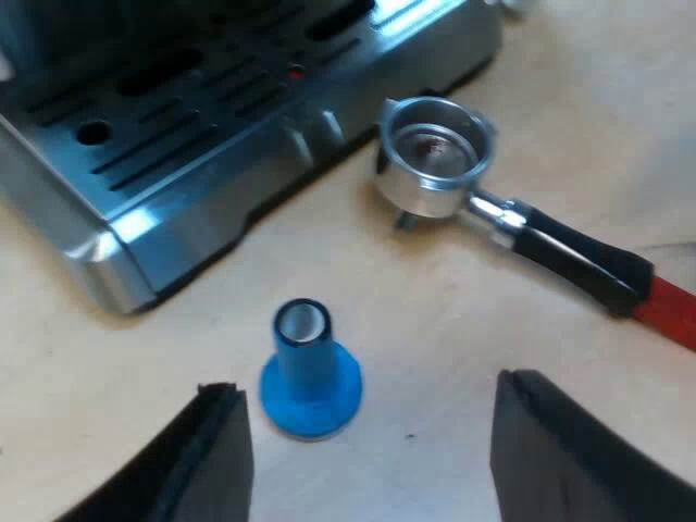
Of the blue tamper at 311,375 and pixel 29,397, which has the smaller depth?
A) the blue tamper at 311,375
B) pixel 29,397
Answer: A) the blue tamper at 311,375
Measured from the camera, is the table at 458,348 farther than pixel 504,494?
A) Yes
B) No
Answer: A) Yes
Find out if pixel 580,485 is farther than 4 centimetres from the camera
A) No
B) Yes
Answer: B) Yes
